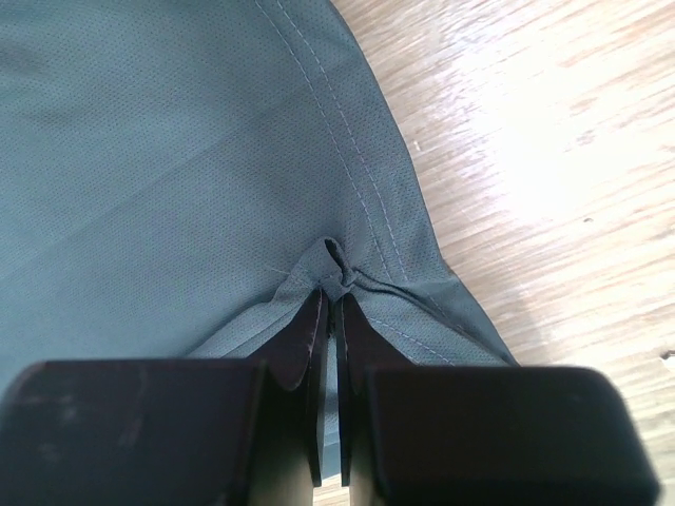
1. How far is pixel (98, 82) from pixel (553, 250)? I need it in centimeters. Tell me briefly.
Around 18.8 centimetres.
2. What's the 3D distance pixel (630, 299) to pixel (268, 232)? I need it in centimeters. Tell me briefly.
Estimated: 16.0 centimetres.
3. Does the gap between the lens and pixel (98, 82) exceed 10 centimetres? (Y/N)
Y
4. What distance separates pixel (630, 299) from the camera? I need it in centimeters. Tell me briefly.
Somewhere near 17.9 centimetres.
